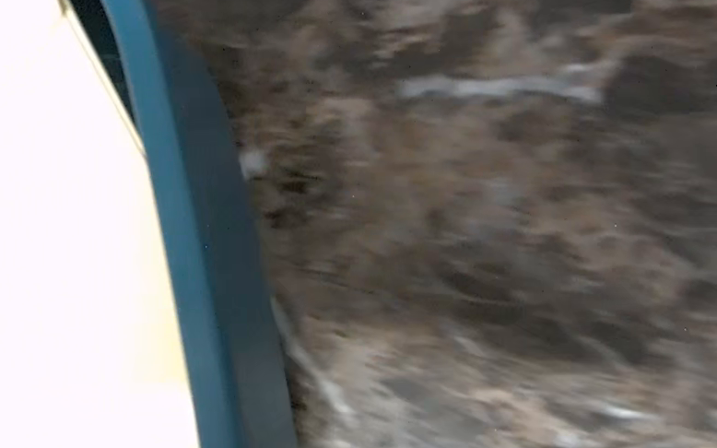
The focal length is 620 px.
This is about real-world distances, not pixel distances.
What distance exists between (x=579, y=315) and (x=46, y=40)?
122mm

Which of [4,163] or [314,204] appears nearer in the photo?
[4,163]

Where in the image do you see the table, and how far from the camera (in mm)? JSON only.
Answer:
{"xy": [701, 65], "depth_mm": 145}

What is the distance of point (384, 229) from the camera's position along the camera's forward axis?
0.500ft

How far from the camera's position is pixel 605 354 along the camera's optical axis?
149mm

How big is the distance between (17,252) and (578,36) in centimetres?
12.9

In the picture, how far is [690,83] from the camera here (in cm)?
14.5

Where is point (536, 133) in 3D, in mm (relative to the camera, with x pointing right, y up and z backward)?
(38, 20, -149)

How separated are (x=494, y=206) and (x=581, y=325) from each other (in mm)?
29

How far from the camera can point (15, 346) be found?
0.415 ft

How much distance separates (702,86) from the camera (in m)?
0.14

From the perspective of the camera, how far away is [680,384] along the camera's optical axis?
0.484ft

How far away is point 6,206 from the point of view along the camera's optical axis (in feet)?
0.37

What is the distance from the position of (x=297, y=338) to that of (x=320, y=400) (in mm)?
14

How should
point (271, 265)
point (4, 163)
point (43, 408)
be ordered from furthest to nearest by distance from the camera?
point (271, 265)
point (43, 408)
point (4, 163)

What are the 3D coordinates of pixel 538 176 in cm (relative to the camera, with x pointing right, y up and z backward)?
(3.8, 1.1, -14.9)

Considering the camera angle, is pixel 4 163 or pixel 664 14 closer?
pixel 4 163

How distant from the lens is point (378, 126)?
0.498ft
